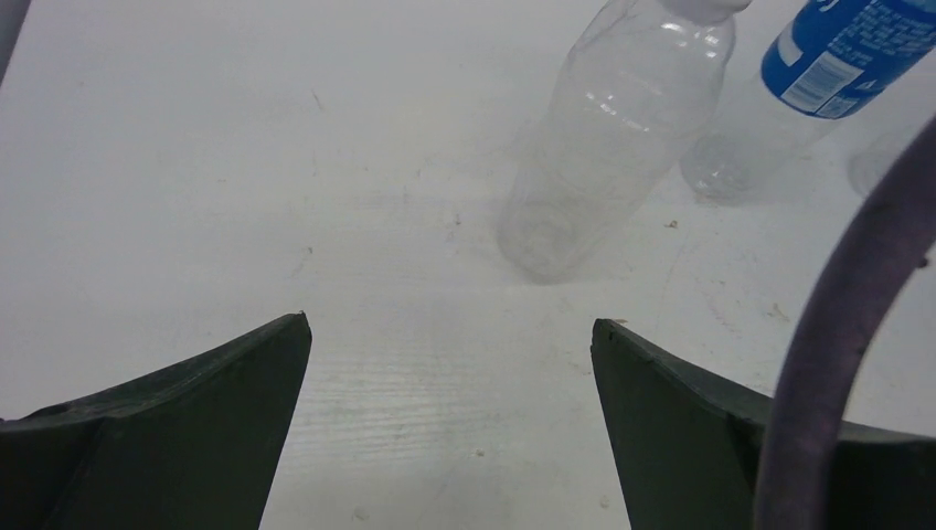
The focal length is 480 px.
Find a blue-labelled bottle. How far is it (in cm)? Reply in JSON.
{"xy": [849, 44], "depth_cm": 23.8}
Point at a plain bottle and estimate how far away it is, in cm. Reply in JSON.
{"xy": [638, 85], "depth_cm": 17.7}
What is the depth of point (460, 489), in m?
0.259
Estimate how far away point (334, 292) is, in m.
0.287
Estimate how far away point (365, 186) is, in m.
0.317
